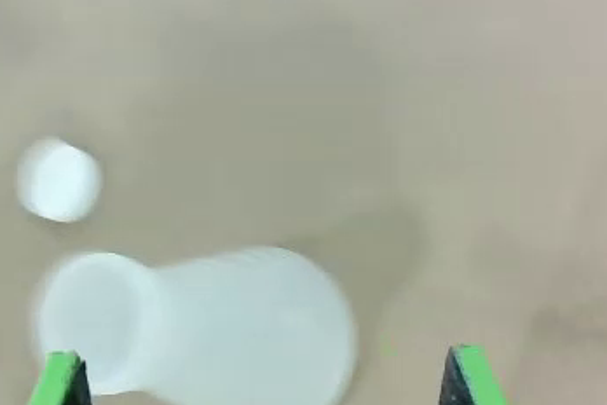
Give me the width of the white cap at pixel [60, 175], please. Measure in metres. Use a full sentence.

The physical width of the white cap at pixel [60, 175] comes out to 0.053 metres.

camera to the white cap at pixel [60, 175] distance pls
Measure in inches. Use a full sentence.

The white cap at pixel [60, 175] is at a depth of 16.9 inches.

